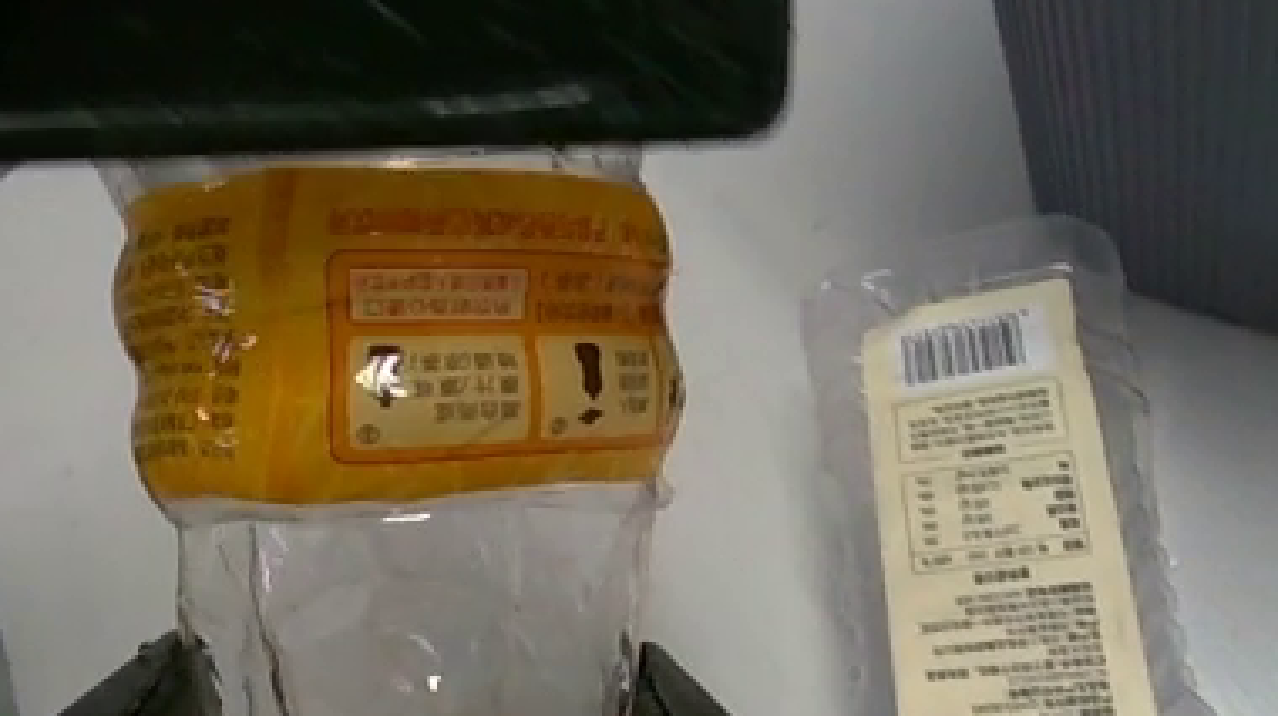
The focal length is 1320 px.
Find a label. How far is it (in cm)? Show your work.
Location: (1027, 714)
Edges: (890, 603), (1125, 560)
Size in the image = √((1125 − 890)² + (603 − 560)²) = 239 px
Real size ≈ 5.0 cm
Depth = focal length × real size ÷ size in the image = 1320 × 5.0 ÷ 239 = 27.6 cm
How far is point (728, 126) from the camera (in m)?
0.10
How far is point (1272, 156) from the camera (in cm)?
31.2
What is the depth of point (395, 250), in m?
0.11
